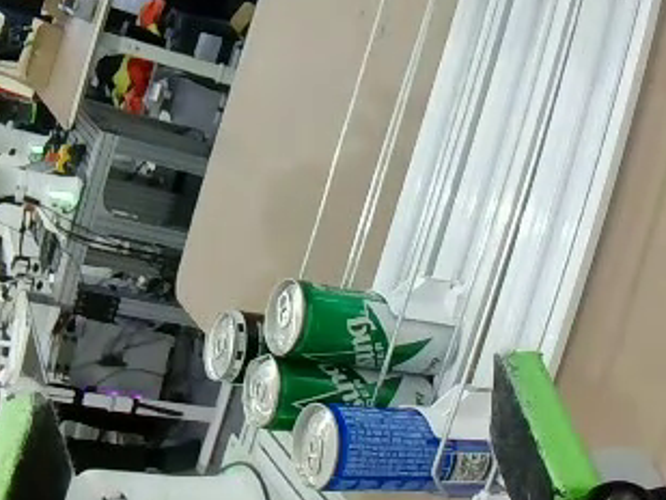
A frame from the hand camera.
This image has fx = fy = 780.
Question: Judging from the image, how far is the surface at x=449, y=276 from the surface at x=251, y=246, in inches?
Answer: 15 inches

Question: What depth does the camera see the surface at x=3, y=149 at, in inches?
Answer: 119 inches

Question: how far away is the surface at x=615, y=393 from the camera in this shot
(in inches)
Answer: 18 inches

